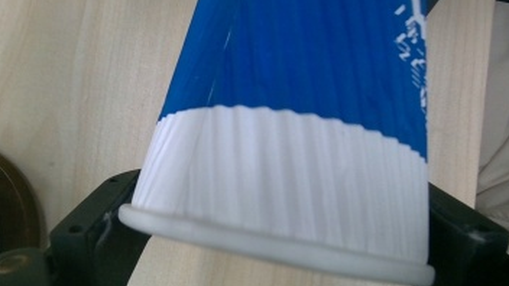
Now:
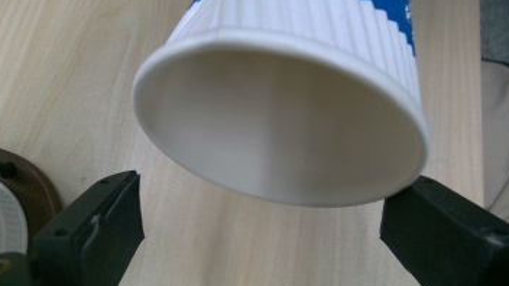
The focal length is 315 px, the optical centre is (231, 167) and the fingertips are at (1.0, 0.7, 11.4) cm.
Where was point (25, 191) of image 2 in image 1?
out of view
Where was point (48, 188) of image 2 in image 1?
[13, 177]
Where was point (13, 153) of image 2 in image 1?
out of view
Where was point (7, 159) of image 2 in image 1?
out of view
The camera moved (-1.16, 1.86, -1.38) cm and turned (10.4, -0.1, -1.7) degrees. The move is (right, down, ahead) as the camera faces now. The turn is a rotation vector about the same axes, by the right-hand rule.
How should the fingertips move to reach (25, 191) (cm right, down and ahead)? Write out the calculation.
Match in image 1: out of view, so can't triangulate
Depth ~ 16.2 cm
Right of the camera = (x - centre x) * depth / focal length = (25 - 231) * 16.2 / 315 = -10.6 cm
Down from the camera = (y - centre y) * depth / focal length = (191 - 167) * 16.2 / 315 = 1.2 cm
Offset = (right, down, depth) - fingertips = (-10.6, 1.2, 16.2) - (1.0, 0.7, 11.4) = (-11.6, 0.5, 4.8) cm
Would the fingertips close on that exact spot? no
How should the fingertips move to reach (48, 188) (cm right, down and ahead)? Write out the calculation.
Match in image 1: (13, 177)
Lens distortion: small
Corrected for the turn = (13, 177) rotated by (-10.4, 0.1, 1.7) degrees = (8, 228)
Parallax in x = 8 - 48 = -40 px
Pixels from centre = 8 - 231 = -223 px
Depth = (focal length * move right - pixels from centre * move ahead) / parallax = (315 * (-1.16) - (-223) * (-1.38)) / (-40) = (-365.4 - 307.74) / (-40) = -673.14 / (-40) = 16.8 cm
Right of the camera = (x - centre x) * depth / focal length = (48 - 231) * 16.8 / 315 = -9.8 cm
Down from the camera = (y - centre y) * depth / focal length = (188 - 167) * 16.8 / 315 = 1.1 cm
Offset = (right, down, depth) - fingertips = (-9.8, 1.1, 16.8) - (1.0, 0.7, 11.4) = (-10.8, 0.4, 5.4) cm
Would the fingertips close on that exact spot? no
